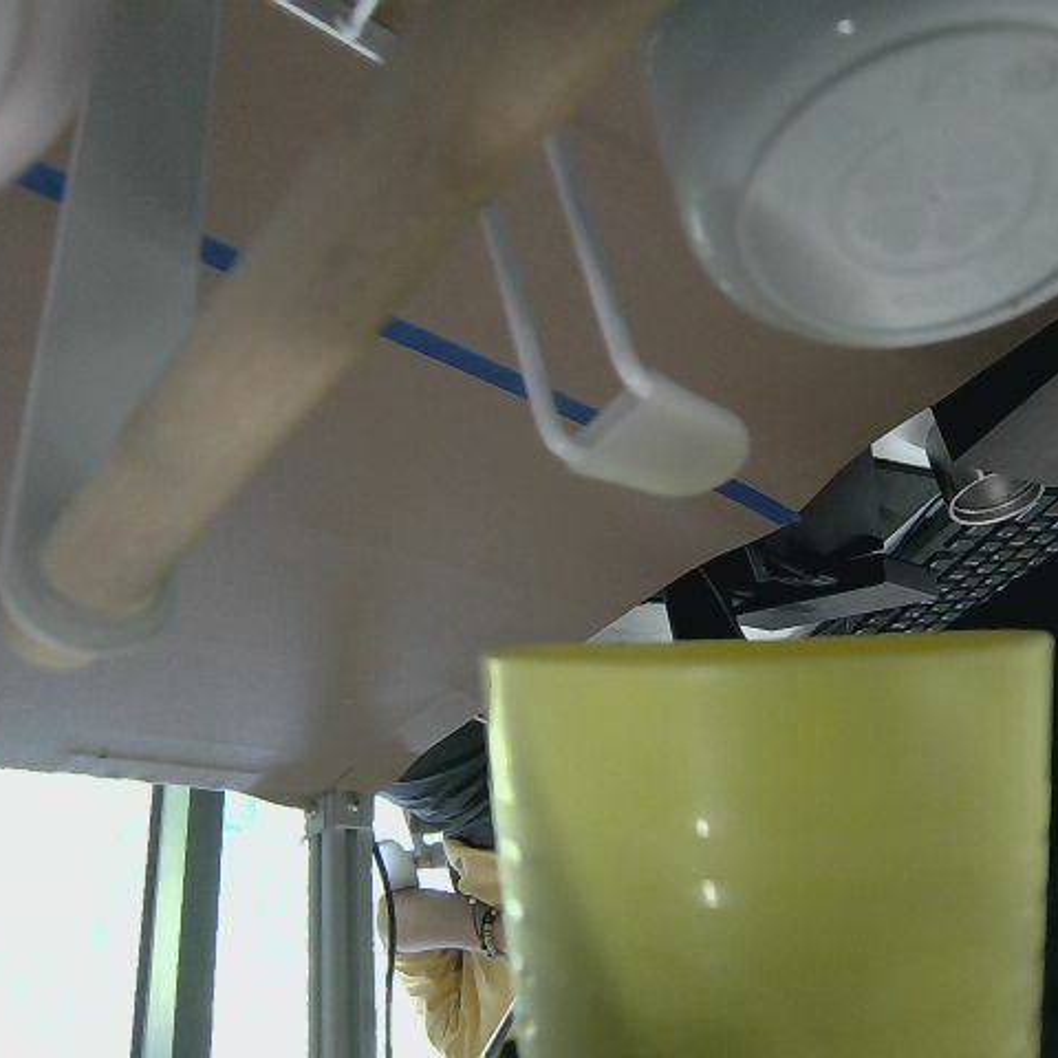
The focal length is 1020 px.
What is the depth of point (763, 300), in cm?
12.5
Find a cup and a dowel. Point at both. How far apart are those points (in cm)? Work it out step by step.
Cup: at (774, 843), depth ≈ 10.0 cm
Dowel: at (486, 76), depth ≈ 7.4 cm
Gap across the image ≈ 6.8 cm
Depth gap = 10.0 - 7.4 = 2.6 cm
Straight-line distance = √(gap across the image² + depth gap²) = √(6.8² + 2.6²) = 7.3 cm
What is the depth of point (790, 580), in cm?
64.8
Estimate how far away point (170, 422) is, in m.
0.10
